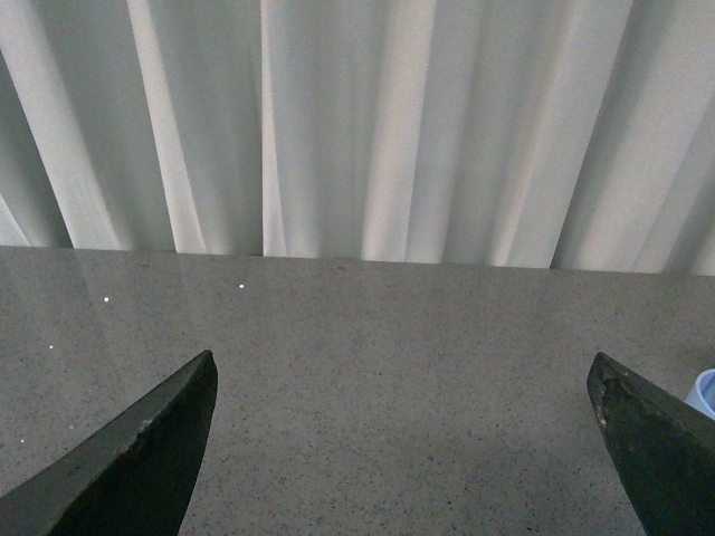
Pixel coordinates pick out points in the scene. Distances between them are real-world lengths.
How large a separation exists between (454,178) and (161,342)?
42.5 centimetres

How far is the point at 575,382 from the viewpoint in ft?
1.55

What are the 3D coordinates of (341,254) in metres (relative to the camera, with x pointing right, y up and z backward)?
(-0.025, 0.033, -0.717)

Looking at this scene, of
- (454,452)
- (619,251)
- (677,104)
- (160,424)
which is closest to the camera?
(160,424)

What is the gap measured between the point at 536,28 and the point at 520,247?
0.943 ft

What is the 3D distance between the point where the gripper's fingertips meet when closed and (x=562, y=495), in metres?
0.34

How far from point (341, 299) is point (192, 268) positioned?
0.755ft

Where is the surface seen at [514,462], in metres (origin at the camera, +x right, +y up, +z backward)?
(0.137, -0.164, -0.386)

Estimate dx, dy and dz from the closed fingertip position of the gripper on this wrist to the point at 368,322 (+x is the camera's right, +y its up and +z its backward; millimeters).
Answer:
(5, -38, -454)

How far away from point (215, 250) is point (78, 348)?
0.24 meters

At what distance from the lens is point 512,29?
0.52m

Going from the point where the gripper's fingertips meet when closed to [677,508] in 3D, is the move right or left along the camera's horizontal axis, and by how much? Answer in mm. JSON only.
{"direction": "right", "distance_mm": 46}

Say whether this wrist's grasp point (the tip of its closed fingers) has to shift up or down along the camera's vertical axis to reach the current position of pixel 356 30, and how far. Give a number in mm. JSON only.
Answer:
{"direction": "up", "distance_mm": 313}

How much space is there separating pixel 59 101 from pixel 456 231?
557 millimetres

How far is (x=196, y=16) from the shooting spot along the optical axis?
509mm

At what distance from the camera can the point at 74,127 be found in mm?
572

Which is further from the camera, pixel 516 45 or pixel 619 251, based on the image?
pixel 619 251

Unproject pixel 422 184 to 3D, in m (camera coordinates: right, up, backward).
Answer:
(0.090, 0.123, -0.610)

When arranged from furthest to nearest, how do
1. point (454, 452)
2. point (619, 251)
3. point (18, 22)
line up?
point (619, 251), point (18, 22), point (454, 452)

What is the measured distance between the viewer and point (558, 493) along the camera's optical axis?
0.36 metres

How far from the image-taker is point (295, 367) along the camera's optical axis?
482 mm

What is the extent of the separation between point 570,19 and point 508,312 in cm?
34.3

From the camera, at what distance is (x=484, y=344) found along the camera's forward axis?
1.716ft

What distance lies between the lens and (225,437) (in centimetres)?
40.3

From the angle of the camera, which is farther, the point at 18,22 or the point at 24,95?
the point at 24,95

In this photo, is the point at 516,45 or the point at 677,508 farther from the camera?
the point at 516,45

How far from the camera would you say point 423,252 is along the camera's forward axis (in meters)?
0.68
